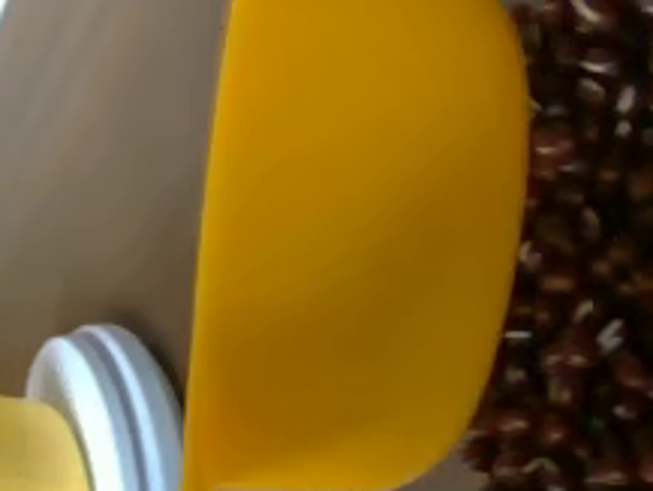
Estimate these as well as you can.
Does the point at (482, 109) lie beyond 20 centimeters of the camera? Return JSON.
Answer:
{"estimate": false}
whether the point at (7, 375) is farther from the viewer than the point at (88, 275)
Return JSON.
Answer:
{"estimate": true}
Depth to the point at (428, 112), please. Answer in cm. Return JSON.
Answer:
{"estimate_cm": 10.3}
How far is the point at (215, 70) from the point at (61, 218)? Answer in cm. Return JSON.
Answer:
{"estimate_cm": 20.2}
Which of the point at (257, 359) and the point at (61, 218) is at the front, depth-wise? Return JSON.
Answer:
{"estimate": "point at (257, 359)"}
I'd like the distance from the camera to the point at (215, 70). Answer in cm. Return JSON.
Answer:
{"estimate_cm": 37.8}
